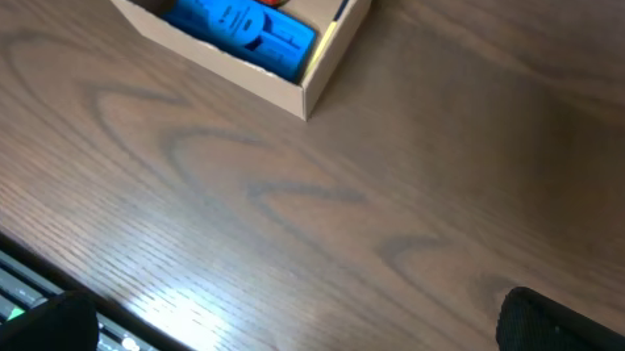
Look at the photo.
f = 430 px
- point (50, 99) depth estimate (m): 0.42
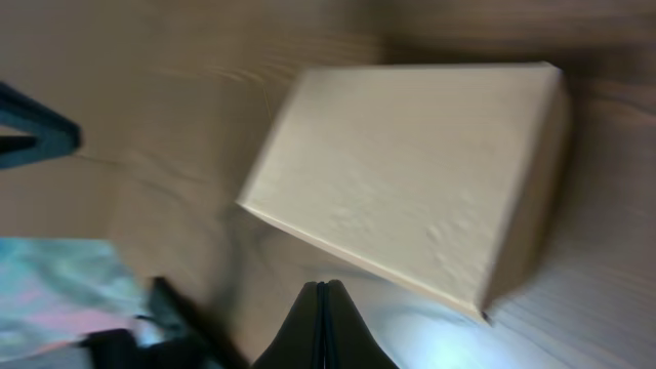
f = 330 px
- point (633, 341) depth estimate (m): 0.21
